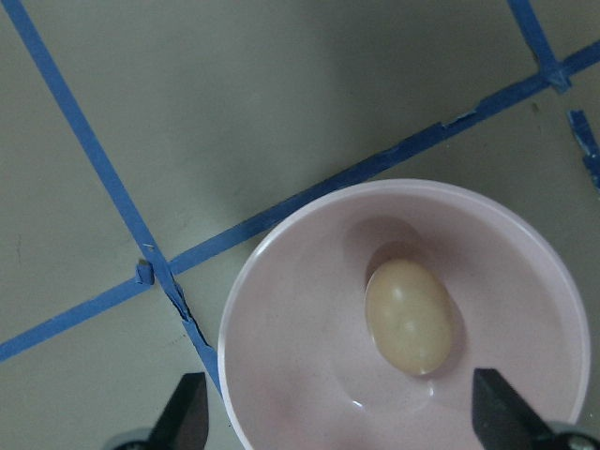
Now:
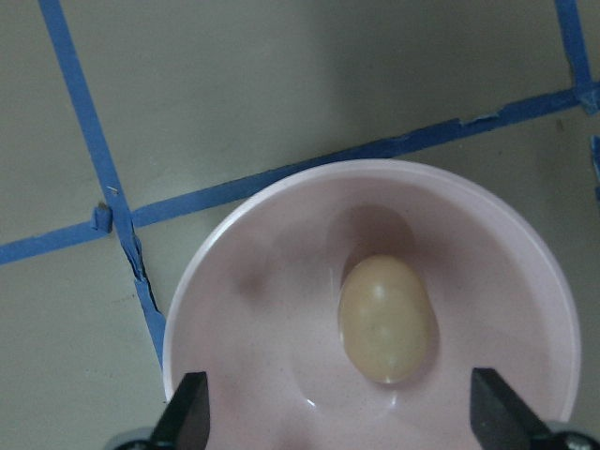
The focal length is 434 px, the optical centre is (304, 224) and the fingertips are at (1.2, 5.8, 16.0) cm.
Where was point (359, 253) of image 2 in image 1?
[375, 261]
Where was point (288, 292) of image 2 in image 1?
[318, 308]
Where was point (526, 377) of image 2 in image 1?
[546, 346]
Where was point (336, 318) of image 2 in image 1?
[366, 323]
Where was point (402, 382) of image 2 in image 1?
[436, 370]
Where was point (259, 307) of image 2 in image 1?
[295, 326]
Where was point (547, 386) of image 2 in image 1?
[564, 352]
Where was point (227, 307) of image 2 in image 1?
[268, 332]
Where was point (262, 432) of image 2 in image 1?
[320, 437]
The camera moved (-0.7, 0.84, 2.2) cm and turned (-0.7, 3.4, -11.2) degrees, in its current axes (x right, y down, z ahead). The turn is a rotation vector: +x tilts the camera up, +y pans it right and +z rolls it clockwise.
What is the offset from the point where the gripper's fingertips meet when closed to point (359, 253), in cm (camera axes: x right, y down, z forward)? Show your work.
Match in image 1: (375, 261)
Lens distortion: small
Without the rotation = (375, 261) rotated by (0.7, -3.4, 11.2) degrees = (341, 266)
Disparity in x = 341 - 359 = -18 px
Pixels from centre = 341 - 304 = 37 px
Depth = (focal length * move right - pixels from centre * move ahead) / disparity = (434 * (-0.7) - 37 * 2.2) / (-18) = (-303.8 - 81.4) / (-18) = -385.2 / (-18) = 21.4 cm
Right of the camera = (x - centre x) * depth / focal length = (359 - 304) * 21.4 / 434 = 2.7 cm
Down from the camera = (y - centre y) * depth / focal length = (253 - 224) * 21.4 / 434 = 1.4 cm
Offset = (right, down, depth) - fingertips = (2.7, 1.4, 21.4) - (1.2, 5.8, 16.0) = (1.5, -4.4, 5.4) cm
Between the fingers? no
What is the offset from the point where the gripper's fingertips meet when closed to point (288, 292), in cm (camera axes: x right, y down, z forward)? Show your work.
Match in image 1: (318, 308)
Lens distortion: small
Without the rotation = (318, 308) rotated by (0.7, -3.4, 11.2) degrees = (276, 301)
Disparity in x = 276 - 288 = -12 px
Pixels from centre = 276 - 304 = -28 px
Depth = (focal length * move right - pixels from centre * move ahead) / disparity = (434 * (-0.7) - (-28) * 2.2) / (-12) = (-303.8 - (-61.6)) / (-12) = -242.2 / (-12) = 20.2 cm
Right of the camera = (x - centre x) * depth / focal length = (288 - 304) * 20.2 / 434 = -0.7 cm
Down from the camera = (y - centre y) * depth / focal length = (292 - 224) * 20.2 / 434 = 3.2 cm
Offset = (right, down, depth) - fingertips = (-0.7, 3.2, 20.2) - (1.2, 5.8, 16.0) = (-1.9, -2.6, 4.2) cm
Between the fingers? no
